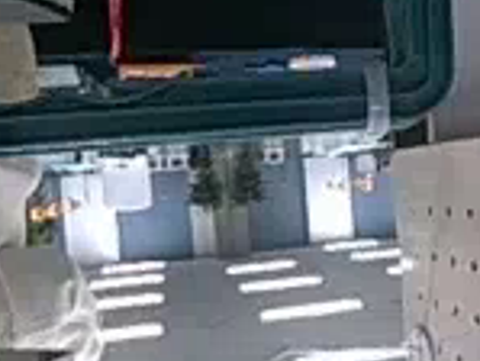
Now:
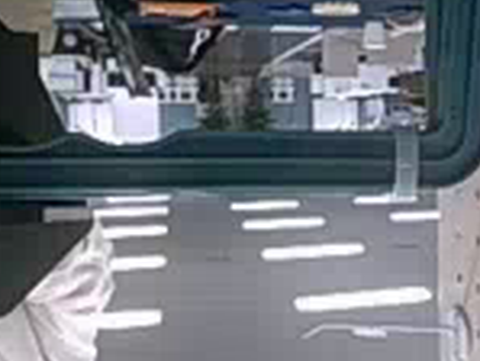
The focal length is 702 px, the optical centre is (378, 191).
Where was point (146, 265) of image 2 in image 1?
[142, 335]
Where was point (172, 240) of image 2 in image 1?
[168, 307]
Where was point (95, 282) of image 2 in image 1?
[83, 340]
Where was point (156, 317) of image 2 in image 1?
out of view
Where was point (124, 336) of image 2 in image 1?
out of view
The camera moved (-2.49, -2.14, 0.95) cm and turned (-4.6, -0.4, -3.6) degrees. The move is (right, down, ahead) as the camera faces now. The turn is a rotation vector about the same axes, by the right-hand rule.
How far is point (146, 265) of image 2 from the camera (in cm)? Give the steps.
Same point in image 1: (142, 335)
Lens distortion: small
Without the rotation = (142, 335) rotated by (4.6, 0.4, 3.6) degrees = (144, 262)
Shift in y = 262 − 265 = -3 px, too small to triangulate
Depth by eye ≈ 420.1 cm
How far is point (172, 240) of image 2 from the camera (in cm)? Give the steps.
Same point in image 1: (168, 307)
Lens distortion: small
Without the rotation = (168, 307) rotated by (4.6, 0.4, 3.6) degrees = (170, 237)
Shift in y = 237 − 240 = -3 px, too small to triangulate
Depth by eye ≈ 441.8 cm
